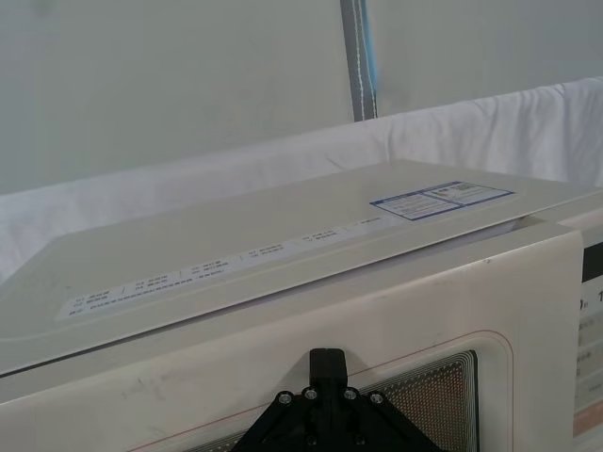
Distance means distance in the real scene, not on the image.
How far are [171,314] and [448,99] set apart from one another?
0.833 meters

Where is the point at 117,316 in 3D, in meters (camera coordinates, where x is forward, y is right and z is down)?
(0.193, -0.097, 0.047)

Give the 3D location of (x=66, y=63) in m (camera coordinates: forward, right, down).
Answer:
(0.616, -0.396, -0.272)

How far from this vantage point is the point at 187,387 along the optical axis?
171 millimetres

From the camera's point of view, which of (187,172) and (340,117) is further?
(340,117)

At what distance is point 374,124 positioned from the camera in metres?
0.560

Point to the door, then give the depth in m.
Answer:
[452,312], 0.193 m

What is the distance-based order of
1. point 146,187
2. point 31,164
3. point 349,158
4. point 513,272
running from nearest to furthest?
point 513,272 < point 146,187 < point 349,158 < point 31,164

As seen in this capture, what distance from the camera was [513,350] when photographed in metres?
0.213

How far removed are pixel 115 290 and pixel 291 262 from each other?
109 mm

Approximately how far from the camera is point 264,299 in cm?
19.2

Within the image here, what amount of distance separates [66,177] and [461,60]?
83.8 cm

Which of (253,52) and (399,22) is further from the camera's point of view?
(399,22)

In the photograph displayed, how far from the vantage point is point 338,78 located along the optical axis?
756 mm

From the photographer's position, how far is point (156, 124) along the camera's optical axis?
26.77 inches

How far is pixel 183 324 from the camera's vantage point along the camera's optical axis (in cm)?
18.2

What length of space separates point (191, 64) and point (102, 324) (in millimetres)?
603

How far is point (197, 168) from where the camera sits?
0.486 m
